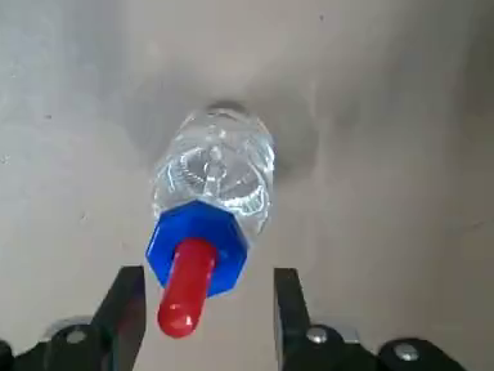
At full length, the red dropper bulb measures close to 0.035 m.
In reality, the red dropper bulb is 0.013 m wide.
